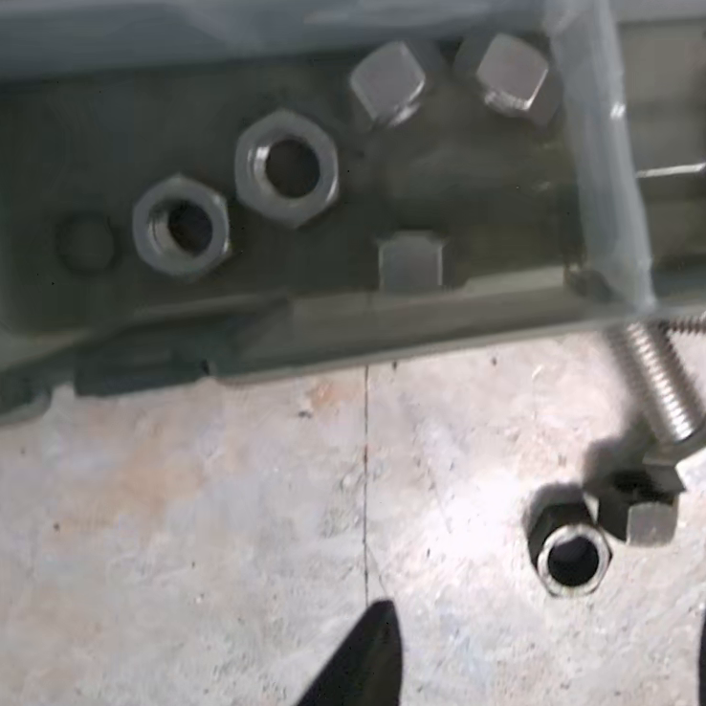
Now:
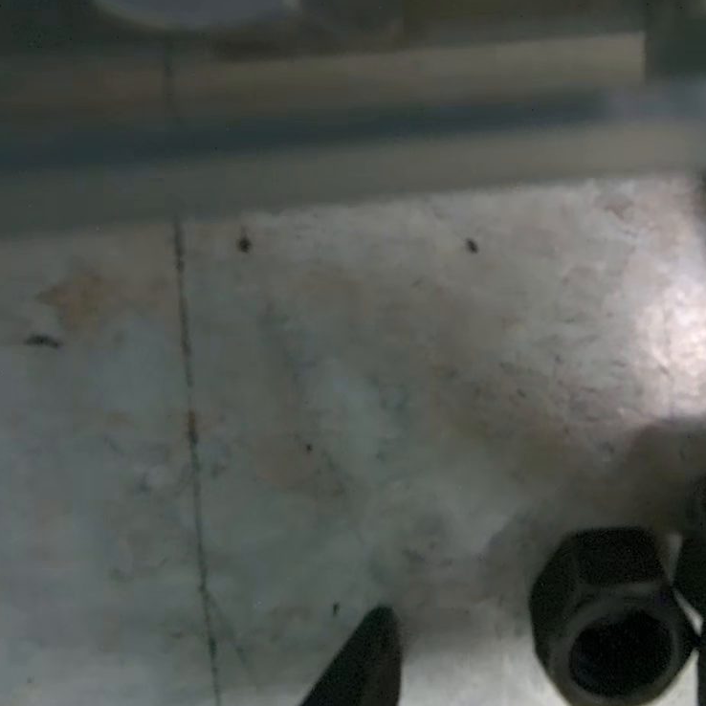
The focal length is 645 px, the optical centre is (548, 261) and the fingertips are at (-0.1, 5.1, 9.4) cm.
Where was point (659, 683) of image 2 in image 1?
[594, 578]
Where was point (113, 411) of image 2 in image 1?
[331, 446]
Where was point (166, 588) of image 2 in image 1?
[347, 541]
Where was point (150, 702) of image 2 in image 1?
[332, 610]
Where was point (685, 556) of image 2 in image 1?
[601, 507]
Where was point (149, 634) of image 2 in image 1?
[336, 569]
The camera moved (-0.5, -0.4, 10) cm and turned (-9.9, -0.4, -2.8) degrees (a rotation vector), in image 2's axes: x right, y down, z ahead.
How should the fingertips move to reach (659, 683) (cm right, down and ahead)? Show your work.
In image 1: (594, 578)
Lens distortion: small
Corrected for the turn = (594, 578) rotated by (9.9, 0.4, 2.8) degrees = (583, 451)
Shift in y = 451 − 683 = -232 px
Pixels from centre = 451 − 261 = 190 px
Depth = (focal length × move down − pixels from centre × move ahead) ÷ shift = (645 × (-0.4) − 190 × 10) ÷ (-232) = (-258 − 1900) ÷ (-232) = -2158 ÷ (-232) = 9.3 cm
Right of the camera ≈ 1.6 cm
Down from the camera ≈ 5.7 cm
From the fingertips = (right, down, depth) − fingertips = (1.6, 5.7, 9.3) − (-0.1, 5.1, 9.4) = (1.7, 0.6, -0.1) cm
If I closed now, would that point be between the fingertips? yes
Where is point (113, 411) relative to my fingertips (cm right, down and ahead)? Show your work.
In image 1: (331, 446)
Lens distortion: small
Corrected for the turn = (331, 446) rotated by (9.9, 0.4, 2.8) degrees = (337, 320)
Shift in x = 337 − 113 = 224 px
Pixels from centre = 337 − 548 = -211 px
Depth = (focal length × move right − pixels from centre × move ahead) ÷ shift = (645 × (-0.5) − (-211) × 10) ÷ 224 = (-322.5 − (-2110)) ÷ 224 = 1787.5 ÷ 224 = 8.0 cm
Right of the camera ≈ -5.4 cm
Down from the camera ≈ 1.7 cm
From the fingertips = (right, down, depth) − fingertips = (-5.4, 1.7, 8.0) − (-0.1, 5.1, 9.4) = (-5.3, -3.4, -1.4) cm
If I closed now, would that point be between the fingertips? no
